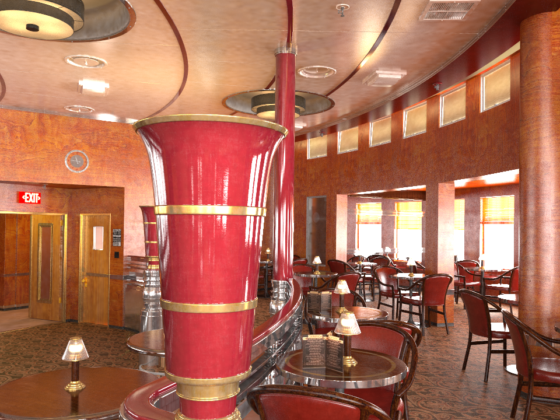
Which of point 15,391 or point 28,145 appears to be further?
point 28,145

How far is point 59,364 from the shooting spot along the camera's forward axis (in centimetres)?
657

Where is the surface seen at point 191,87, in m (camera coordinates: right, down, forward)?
(-1.16, -1.60, 6.80)

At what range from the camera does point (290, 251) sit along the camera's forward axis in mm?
5224

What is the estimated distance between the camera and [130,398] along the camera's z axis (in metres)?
1.51

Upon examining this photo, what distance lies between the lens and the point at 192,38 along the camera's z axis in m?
5.04

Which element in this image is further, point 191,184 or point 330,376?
point 330,376

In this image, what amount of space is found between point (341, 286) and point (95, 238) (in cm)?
658

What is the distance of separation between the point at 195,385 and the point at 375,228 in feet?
32.5

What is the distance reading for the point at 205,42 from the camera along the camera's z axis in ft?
16.9

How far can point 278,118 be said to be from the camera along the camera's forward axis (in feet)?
17.3

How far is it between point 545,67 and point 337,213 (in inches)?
242

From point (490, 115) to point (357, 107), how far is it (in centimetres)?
213

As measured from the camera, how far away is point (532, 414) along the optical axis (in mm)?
3862

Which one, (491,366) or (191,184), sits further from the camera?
(491,366)

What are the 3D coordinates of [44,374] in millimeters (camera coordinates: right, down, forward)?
(-1288, 899, 2803)

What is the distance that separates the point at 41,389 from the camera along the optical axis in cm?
255

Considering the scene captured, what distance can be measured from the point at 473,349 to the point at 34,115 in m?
7.22

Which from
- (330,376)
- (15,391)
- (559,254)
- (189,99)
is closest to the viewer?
(330,376)

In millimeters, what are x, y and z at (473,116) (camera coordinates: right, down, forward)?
(2464, -1181, 6602)

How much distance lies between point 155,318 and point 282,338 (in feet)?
11.5

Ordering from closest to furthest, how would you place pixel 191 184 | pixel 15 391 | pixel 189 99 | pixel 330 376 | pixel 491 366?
pixel 191 184, pixel 330 376, pixel 15 391, pixel 491 366, pixel 189 99

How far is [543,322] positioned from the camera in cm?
415
